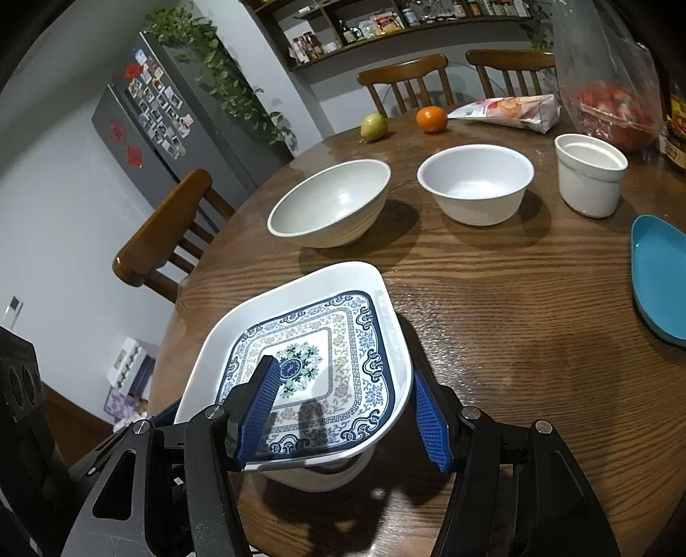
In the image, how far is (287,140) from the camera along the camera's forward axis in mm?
1339

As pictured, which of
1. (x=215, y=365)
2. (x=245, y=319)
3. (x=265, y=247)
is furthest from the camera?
(x=265, y=247)

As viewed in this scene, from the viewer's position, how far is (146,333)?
1.400m

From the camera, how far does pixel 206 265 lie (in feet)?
1.419

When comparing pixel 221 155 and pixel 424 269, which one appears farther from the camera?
pixel 221 155

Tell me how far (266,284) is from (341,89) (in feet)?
4.640

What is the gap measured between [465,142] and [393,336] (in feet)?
1.263

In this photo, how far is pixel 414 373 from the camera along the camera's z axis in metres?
0.105

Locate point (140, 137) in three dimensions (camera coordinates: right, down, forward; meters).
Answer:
(-1.099, -0.852, 0.948)

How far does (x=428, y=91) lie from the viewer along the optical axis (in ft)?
3.405

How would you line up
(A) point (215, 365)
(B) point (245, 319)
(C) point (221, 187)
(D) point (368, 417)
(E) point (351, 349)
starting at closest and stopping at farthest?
(D) point (368, 417) → (E) point (351, 349) → (A) point (215, 365) → (B) point (245, 319) → (C) point (221, 187)

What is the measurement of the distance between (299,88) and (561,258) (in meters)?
1.472

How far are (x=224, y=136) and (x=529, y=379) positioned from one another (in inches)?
54.22

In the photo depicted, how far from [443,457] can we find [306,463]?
2.46 inches

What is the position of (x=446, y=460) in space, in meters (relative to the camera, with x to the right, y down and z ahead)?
(0.031, 0.050, 0.063)

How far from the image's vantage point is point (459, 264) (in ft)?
0.679

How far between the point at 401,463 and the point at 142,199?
6.615 feet

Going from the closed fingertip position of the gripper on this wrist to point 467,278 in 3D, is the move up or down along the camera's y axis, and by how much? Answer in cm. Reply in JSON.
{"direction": "up", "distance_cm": 4.8}

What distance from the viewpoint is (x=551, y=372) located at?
12.2cm

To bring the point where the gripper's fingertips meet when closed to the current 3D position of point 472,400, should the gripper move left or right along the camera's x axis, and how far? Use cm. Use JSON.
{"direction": "right", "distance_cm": 7.9}

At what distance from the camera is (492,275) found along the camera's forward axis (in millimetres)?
186

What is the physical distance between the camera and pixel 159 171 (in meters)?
1.148

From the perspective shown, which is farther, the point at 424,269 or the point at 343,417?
the point at 424,269

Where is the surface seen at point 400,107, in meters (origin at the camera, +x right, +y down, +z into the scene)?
(0.282, -0.876, 1.009)

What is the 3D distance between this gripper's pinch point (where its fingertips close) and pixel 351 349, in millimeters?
24

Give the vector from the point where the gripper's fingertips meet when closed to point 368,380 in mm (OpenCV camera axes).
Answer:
(13, 9, 3)

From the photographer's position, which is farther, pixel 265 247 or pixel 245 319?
pixel 265 247
